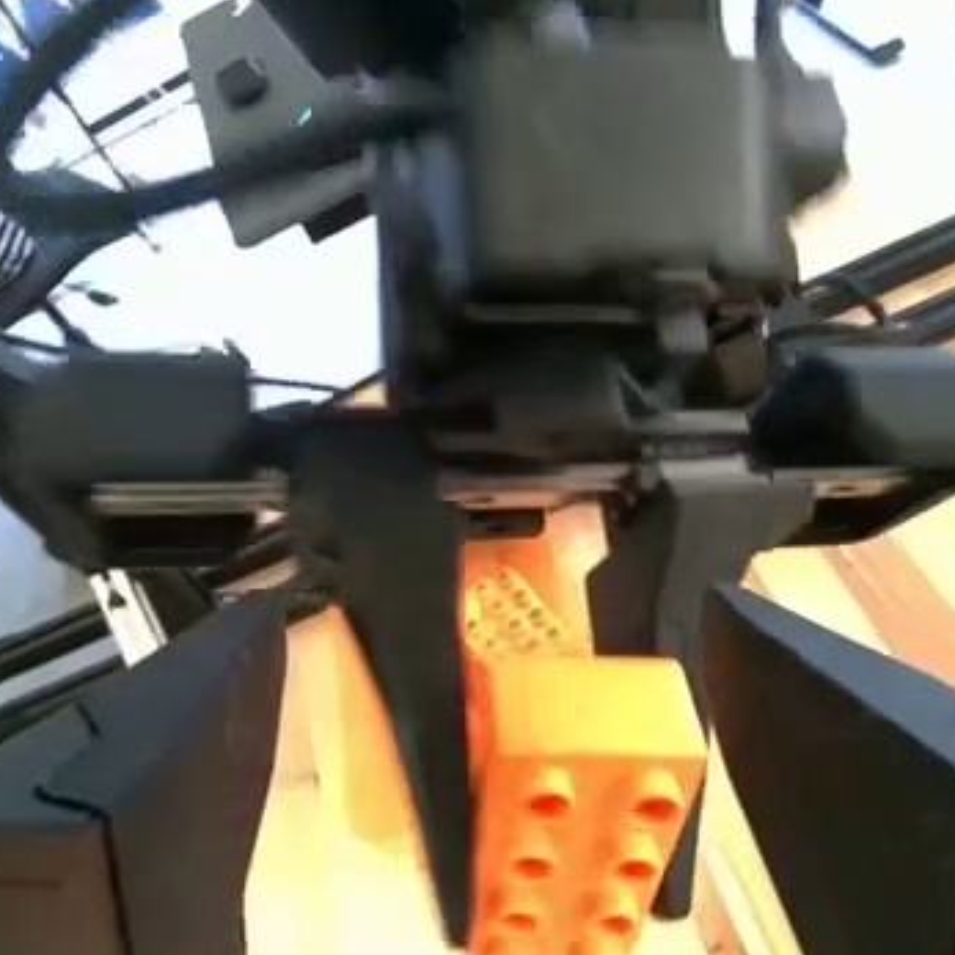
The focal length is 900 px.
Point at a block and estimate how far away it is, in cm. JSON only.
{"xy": [579, 780], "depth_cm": 12.9}
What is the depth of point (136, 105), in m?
2.970
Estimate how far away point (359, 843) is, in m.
0.455
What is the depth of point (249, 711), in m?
0.089
